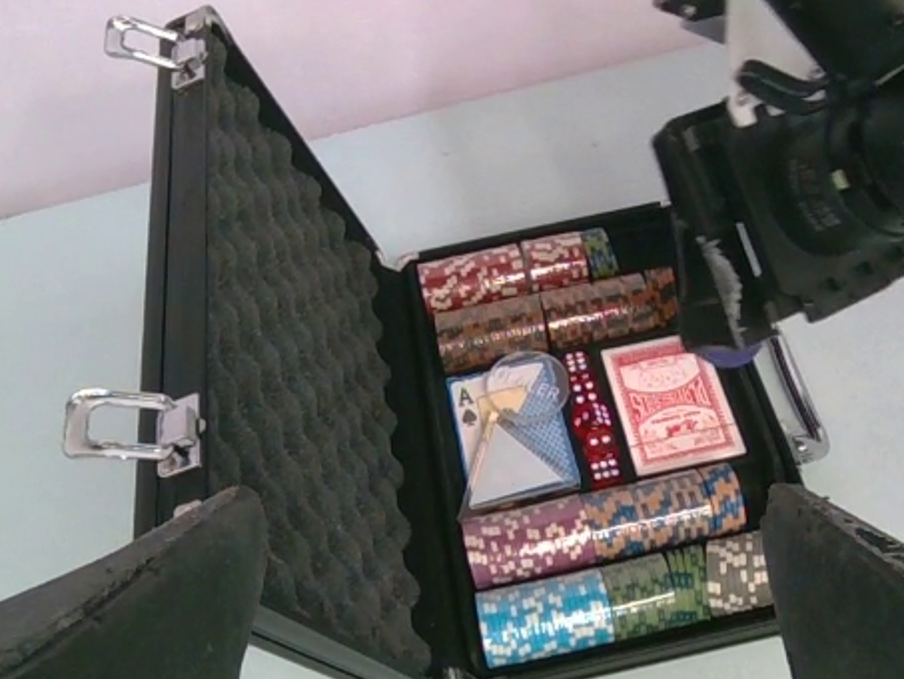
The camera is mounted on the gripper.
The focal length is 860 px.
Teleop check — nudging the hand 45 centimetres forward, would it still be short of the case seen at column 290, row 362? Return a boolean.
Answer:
false
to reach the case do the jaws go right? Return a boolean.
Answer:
false
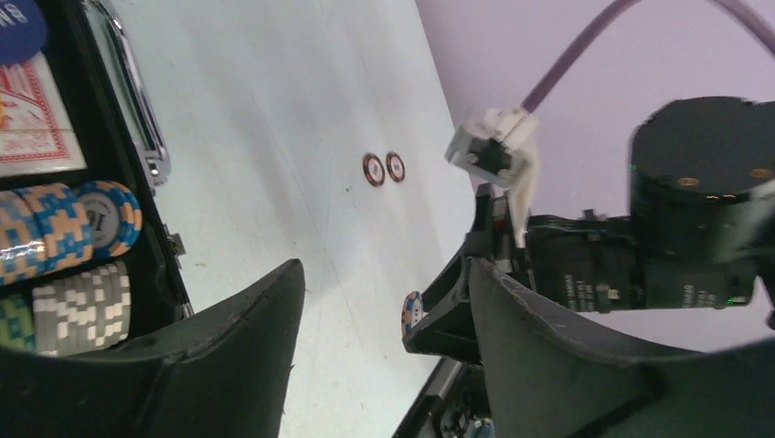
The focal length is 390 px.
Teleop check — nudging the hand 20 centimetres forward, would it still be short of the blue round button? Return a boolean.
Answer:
false
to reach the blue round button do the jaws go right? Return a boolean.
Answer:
false
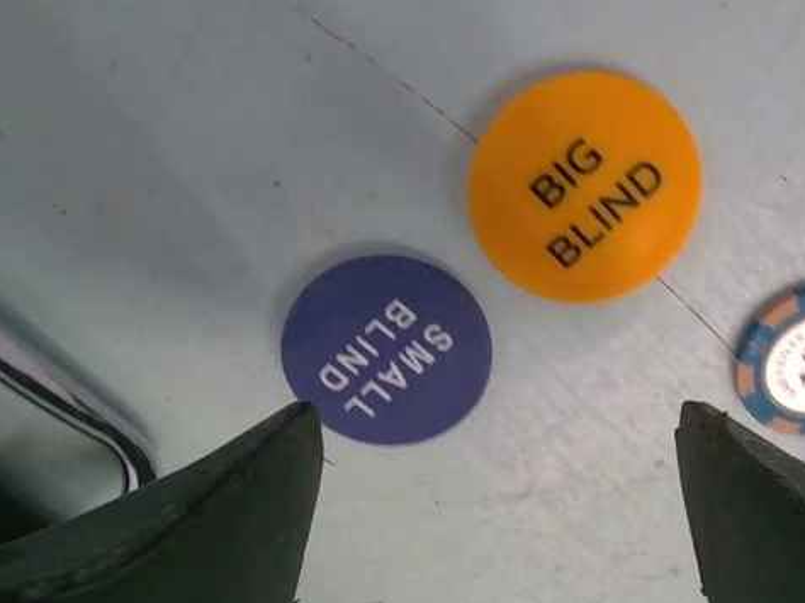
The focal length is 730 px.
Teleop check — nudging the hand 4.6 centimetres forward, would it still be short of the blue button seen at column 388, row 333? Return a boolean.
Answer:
false
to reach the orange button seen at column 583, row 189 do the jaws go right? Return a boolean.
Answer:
true
